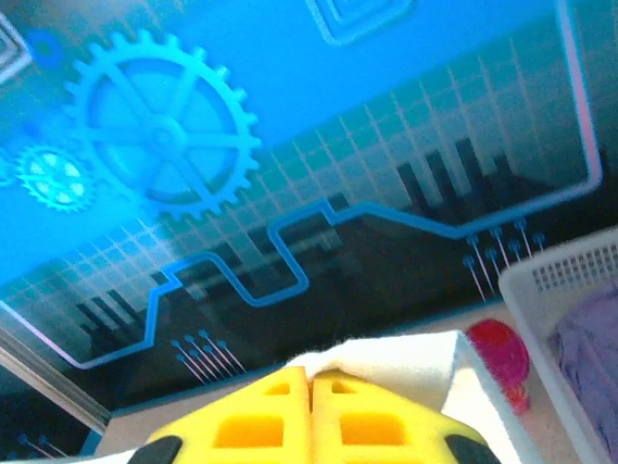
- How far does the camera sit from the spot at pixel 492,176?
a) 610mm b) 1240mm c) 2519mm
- a) 610mm
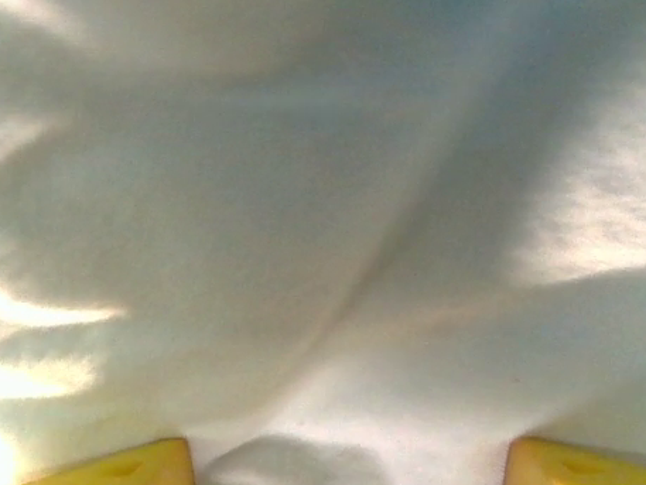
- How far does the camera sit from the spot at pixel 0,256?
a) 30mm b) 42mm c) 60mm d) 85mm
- d) 85mm
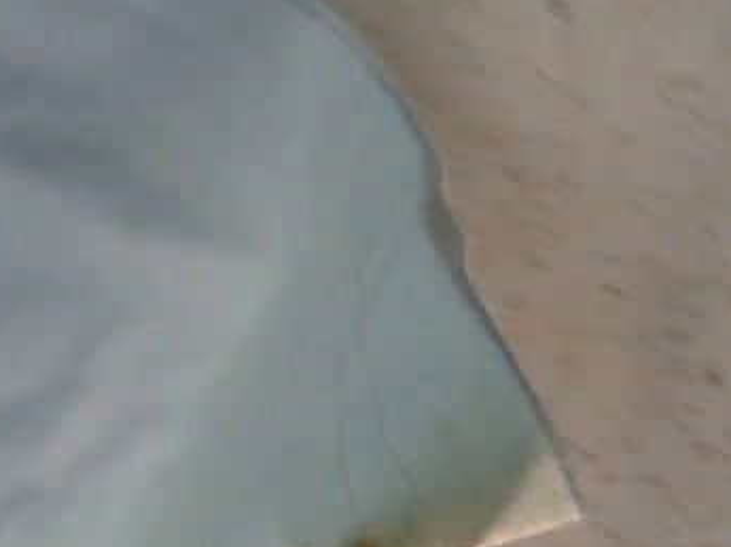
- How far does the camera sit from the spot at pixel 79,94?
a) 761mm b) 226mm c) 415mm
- b) 226mm
